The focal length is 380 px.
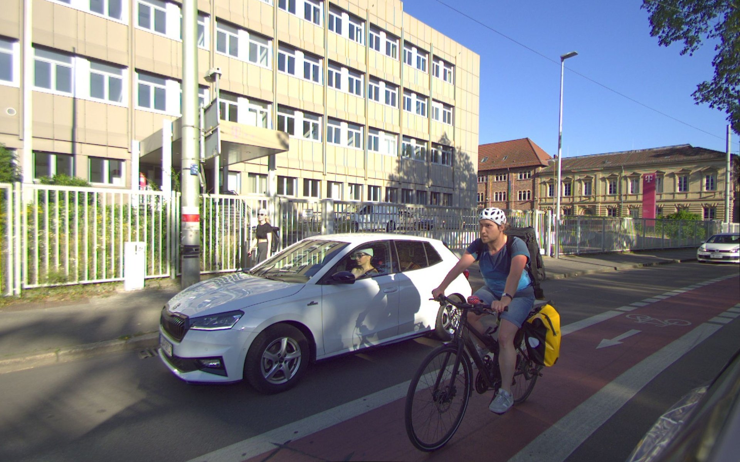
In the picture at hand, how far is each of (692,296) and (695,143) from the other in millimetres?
61019

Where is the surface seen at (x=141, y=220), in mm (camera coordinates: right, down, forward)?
(-5568, -157, 9524)

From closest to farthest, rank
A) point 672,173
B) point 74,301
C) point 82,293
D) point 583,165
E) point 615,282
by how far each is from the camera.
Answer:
point 74,301 → point 82,293 → point 615,282 → point 672,173 → point 583,165

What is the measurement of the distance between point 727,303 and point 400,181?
31477 millimetres

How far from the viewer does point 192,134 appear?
15782 millimetres

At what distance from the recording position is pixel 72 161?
68.7 ft

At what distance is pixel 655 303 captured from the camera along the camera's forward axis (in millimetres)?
7472

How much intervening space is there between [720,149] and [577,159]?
1786 cm

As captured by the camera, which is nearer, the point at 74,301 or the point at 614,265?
the point at 74,301

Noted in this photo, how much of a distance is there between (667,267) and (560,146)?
611 centimetres

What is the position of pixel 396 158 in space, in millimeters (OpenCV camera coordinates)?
(3048, -6529, 37918)

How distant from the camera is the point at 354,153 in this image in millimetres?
34315

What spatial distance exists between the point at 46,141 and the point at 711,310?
26.8m

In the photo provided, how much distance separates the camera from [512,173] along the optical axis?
68990 millimetres

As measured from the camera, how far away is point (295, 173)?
3001 centimetres

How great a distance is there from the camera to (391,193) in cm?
4557

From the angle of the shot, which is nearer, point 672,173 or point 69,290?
point 69,290

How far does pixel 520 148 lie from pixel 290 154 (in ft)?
178

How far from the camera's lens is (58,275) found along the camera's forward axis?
6.92m

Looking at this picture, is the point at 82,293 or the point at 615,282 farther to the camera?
the point at 615,282

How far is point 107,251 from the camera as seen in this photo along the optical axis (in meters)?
8.14

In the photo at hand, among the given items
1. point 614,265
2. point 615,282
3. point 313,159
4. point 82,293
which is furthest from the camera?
point 313,159

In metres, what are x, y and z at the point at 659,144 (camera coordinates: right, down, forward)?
(43.71, -11.65, 56.80)
